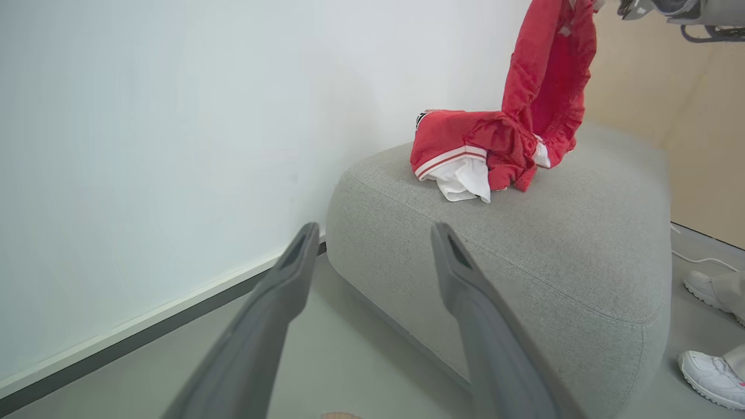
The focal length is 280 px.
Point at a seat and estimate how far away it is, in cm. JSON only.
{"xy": [553, 245], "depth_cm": 37.1}
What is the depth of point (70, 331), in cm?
41.7
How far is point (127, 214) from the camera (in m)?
0.42
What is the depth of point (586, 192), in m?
0.48
